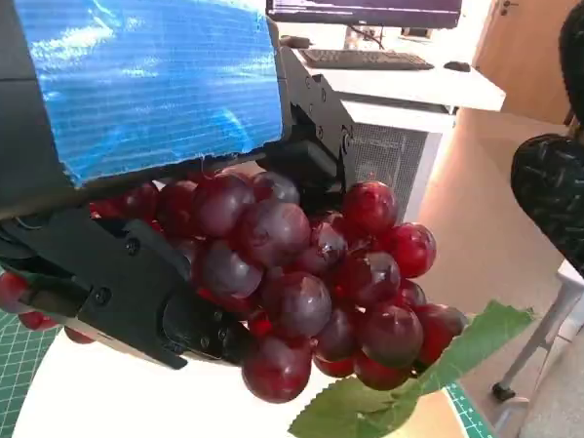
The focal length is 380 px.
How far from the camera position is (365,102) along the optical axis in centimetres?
119.6

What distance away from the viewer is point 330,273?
0.111m

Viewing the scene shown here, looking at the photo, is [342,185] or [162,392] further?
[162,392]

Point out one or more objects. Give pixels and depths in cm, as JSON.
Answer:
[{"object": "red grapes", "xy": [304, 288], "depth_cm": 9.7}]

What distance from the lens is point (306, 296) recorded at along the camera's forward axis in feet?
0.316

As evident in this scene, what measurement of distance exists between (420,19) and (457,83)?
0.242 meters

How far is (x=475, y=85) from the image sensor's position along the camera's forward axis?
1.211m

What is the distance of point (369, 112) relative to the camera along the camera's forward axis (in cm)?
118.6

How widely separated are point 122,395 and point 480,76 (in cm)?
145.6

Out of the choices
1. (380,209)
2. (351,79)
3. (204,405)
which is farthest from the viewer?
(351,79)

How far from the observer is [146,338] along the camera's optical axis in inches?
3.43

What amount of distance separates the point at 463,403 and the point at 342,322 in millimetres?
241

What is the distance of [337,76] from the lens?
3.783ft

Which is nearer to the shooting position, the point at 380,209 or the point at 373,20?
the point at 380,209

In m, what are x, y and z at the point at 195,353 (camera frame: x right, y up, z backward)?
(-0.025, -0.035, -0.098)

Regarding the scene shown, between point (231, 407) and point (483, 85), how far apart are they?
128.5cm

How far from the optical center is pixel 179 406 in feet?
0.842

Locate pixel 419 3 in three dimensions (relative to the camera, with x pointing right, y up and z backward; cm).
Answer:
(40.2, 67.9, -120.7)
